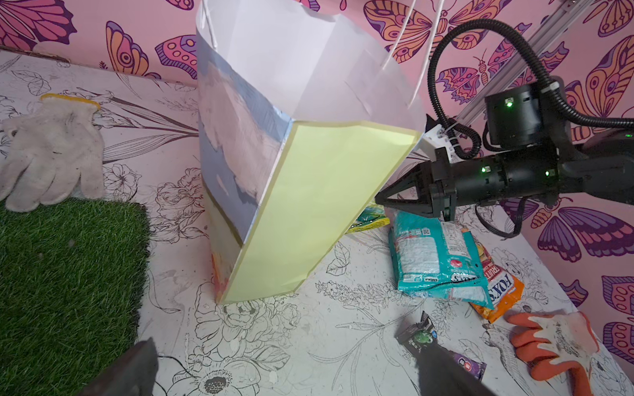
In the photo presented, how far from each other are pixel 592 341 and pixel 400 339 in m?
0.439

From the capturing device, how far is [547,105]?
0.330m

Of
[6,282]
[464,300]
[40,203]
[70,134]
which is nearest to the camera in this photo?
[6,282]

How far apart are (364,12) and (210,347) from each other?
654 millimetres

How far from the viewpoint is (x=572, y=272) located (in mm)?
721

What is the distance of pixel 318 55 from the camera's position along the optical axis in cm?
31.5

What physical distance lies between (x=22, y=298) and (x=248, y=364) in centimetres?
24.1

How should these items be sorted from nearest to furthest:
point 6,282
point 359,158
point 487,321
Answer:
point 359,158, point 6,282, point 487,321

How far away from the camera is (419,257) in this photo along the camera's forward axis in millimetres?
469

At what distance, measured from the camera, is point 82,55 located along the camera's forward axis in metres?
0.467

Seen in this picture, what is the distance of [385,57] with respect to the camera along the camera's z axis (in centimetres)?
28.7

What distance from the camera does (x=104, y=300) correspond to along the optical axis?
0.864ft

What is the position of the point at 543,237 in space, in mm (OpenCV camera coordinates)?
(579, 98, 771)

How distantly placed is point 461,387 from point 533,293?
2.311 ft

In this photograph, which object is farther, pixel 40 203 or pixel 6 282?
pixel 40 203

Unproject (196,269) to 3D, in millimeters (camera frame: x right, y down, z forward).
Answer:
(-162, 90, 336)

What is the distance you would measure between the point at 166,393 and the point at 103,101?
0.443 metres

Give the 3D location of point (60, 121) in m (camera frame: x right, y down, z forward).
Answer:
(-0.386, -0.107, 0.359)

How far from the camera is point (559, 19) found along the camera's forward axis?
75.1 centimetres

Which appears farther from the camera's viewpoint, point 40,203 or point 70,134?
point 70,134

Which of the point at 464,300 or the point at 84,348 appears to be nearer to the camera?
the point at 84,348

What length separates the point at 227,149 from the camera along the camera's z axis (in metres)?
0.191

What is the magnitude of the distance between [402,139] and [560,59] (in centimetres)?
82.9
